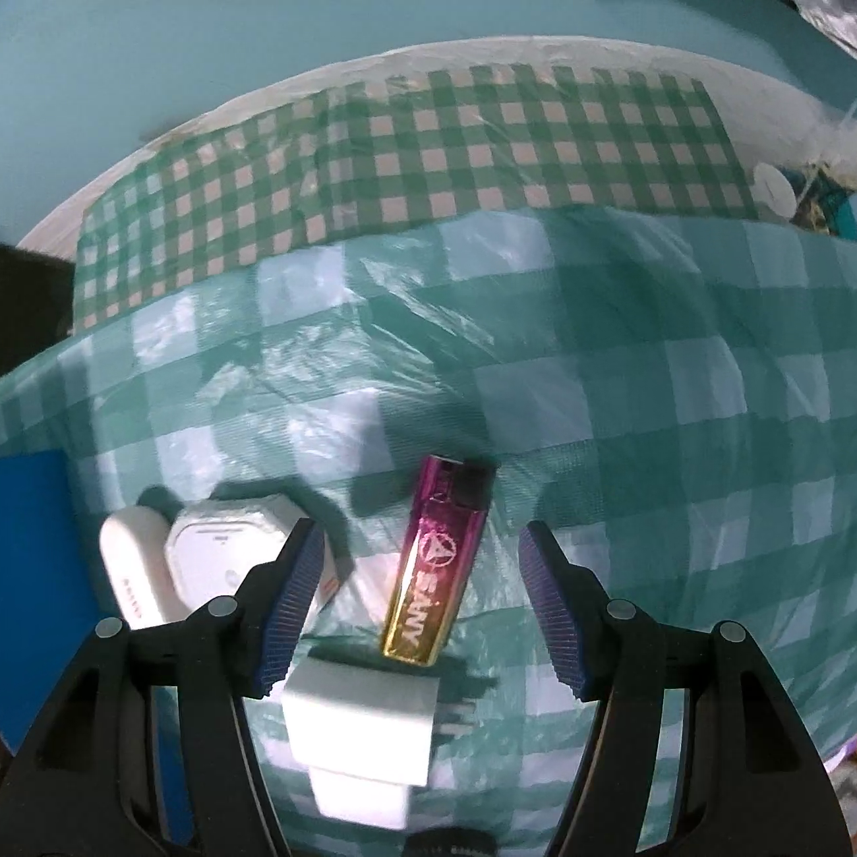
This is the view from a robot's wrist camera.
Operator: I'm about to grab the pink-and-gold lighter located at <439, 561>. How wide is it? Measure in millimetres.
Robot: 24 mm
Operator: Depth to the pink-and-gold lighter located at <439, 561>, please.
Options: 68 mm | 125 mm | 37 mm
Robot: 125 mm
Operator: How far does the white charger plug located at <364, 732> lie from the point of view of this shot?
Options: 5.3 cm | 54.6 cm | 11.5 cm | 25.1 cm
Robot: 11.5 cm
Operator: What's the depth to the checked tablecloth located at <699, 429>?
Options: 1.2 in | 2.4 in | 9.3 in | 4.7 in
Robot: 4.7 in
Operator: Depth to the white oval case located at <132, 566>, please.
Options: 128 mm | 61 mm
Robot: 128 mm
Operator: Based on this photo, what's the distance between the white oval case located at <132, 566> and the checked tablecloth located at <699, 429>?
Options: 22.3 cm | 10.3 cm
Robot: 22.3 cm
